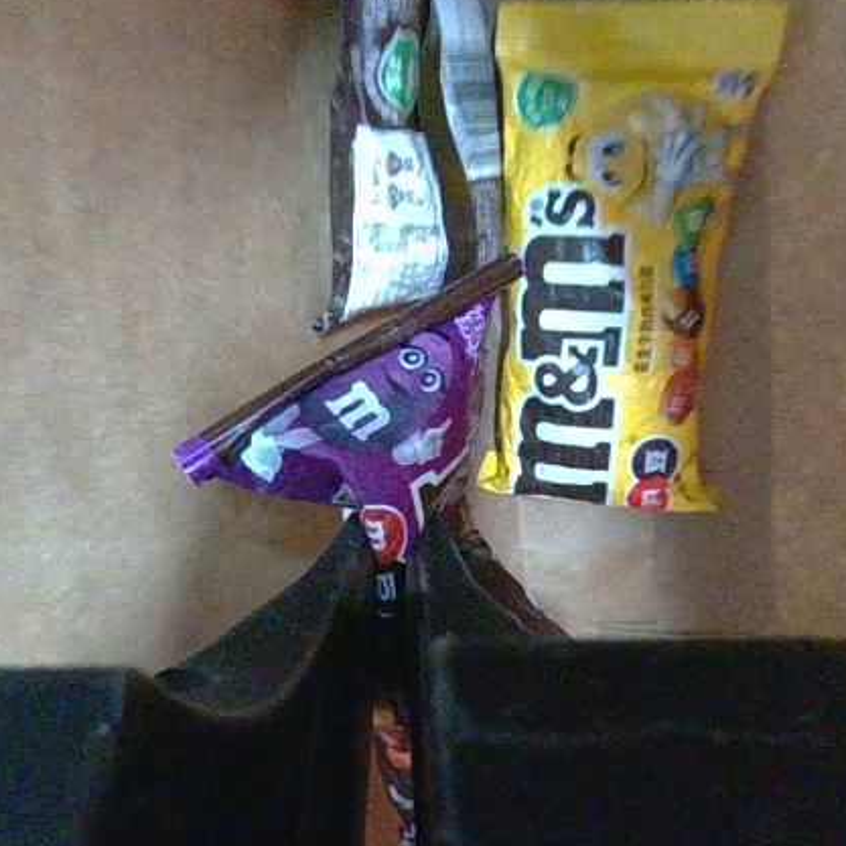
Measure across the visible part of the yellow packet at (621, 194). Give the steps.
True span ≈ 12.2 cm
Edges: (587, 500), (644, 0)
Apparent span = √((644 − 587)² + (500 − 0)²) = 503 px
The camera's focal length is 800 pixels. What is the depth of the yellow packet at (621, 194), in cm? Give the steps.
Distance = focal length × true span ÷ apparent span = 800 × 12.2 ÷ 503 = 19.4 cm
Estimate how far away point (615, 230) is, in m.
0.193
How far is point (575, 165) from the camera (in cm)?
19.0
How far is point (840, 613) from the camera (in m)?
0.213
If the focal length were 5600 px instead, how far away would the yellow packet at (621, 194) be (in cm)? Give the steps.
Distance = focal length × true span ÷ apparent span = 5600 × 12.2 ÷ 503 = 135.8 cm
